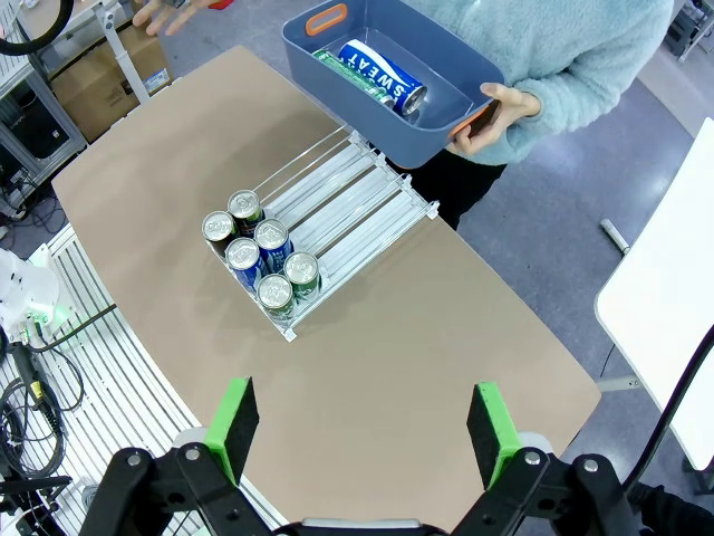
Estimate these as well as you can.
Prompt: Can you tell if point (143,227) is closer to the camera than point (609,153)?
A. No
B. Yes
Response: B

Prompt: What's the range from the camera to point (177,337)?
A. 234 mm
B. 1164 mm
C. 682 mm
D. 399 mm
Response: C

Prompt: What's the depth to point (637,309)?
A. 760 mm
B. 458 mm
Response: A

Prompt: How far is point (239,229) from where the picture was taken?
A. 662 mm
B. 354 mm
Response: A

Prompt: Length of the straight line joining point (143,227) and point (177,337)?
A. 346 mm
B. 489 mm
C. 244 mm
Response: C

